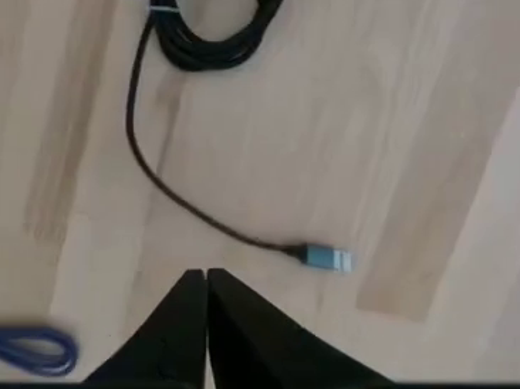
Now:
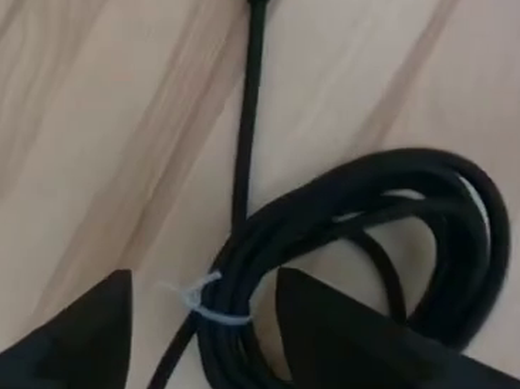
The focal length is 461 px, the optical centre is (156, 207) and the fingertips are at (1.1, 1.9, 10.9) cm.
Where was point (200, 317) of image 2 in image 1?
[153, 12]
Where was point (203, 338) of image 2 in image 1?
[158, 27]
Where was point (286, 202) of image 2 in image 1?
out of view
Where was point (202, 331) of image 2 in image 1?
[156, 23]
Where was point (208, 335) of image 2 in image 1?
[160, 26]
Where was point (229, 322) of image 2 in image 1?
[167, 9]
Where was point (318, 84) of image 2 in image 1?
out of view
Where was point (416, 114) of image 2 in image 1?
out of view
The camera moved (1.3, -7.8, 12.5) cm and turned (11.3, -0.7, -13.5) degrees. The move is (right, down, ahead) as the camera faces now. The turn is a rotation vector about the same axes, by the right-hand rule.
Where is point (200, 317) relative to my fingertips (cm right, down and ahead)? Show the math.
Same point in image 1: (153, 12)
Lens distortion: small
Corrected for the turn = (153, 12) rotated by (-11.3, 0.7, 13.5) degrees = (191, 116)
Parallax in y = 116 - 317 = -201 px
Pixels from centre = 116 - 207 = -91 px
Depth = (focal length * move down - pixels from centre * move ahead) / parallax = (461 * (-7.8) - (-91) * 12.5) / (-201) = (-3595.8 - (-1137.5)) / (-201) = -2458.3 / (-201) = 12.2 cm
Right of the camera = (x - centre x) * depth / focal length = (200 - 156) * 12.2 / 461 = 1.2 cm
Down from the camera = (y - centre y) * depth / focal length = (317 - 207) * 12.2 / 461 = 2.9 cm
Offset = (right, down, depth) - fingertips = (1.2, 2.9, 12.2) - (1.1, 1.9, 10.9) = (0.1, 1.0, 1.3) cm
If I closed now, would that point be between the fingertips? maybe
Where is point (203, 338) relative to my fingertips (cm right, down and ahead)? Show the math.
Same point in image 1: (158, 27)
Lens distortion: small
Corrected for the turn = (158, 27) rotated by (-11.3, 0.7, 13.5) degrees = (193, 130)
Parallax in y = 130 - 338 = -208 px
Pixels from centre = 130 - 207 = -77 px
Depth = (focal length * move down - pixels from centre * move ahead) / parallax = (461 * (-7.8) - (-77) * 12.5) / (-208) = (-3595.8 - (-962.5)) / (-208) = -2633.3 / (-208) = 12.7 cm
Right of the camera = (x - centre x) * depth / focal length = (203 - 156) * 12.7 / 461 = 1.3 cm
Down from the camera = (y - centre y) * depth / focal length = (338 - 207) * 12.7 / 461 = 3.6 cm
Offset = (right, down, depth) - fingertips = (1.3, 3.6, 12.7) - (1.1, 1.9, 10.9) = (0.2, 1.7, 1.8) cm
If I closed now, would that point be between the fingertips? no
